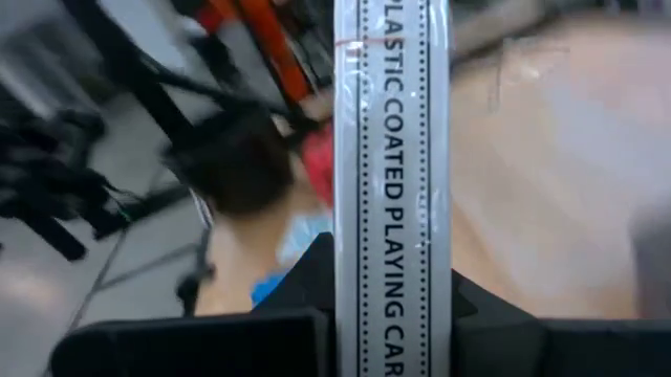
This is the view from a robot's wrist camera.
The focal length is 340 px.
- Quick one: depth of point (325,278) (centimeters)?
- That's 7.3 centimeters.
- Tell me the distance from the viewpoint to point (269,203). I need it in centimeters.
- The camera is 50.8 centimeters from point (269,203).
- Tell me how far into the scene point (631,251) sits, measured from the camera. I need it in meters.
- About 0.264 meters from the camera.
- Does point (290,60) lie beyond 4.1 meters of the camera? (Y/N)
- N.
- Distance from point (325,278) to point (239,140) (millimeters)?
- ~387 millimeters
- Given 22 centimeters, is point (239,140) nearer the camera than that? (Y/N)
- N.
